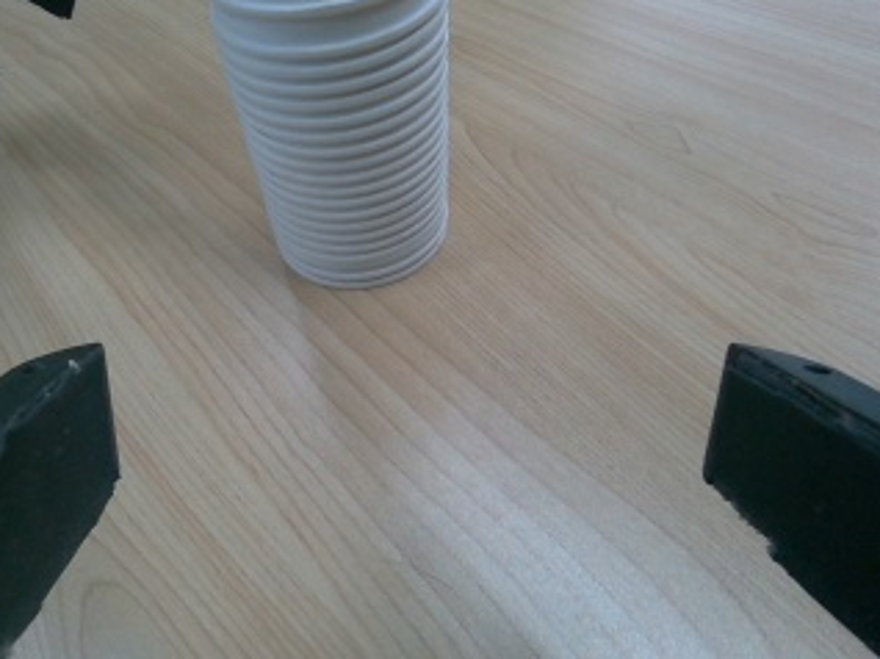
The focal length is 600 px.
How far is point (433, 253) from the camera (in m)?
0.239
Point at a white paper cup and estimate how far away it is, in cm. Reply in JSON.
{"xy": [333, 56], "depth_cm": 16.0}
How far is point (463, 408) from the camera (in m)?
0.200
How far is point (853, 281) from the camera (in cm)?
21.0
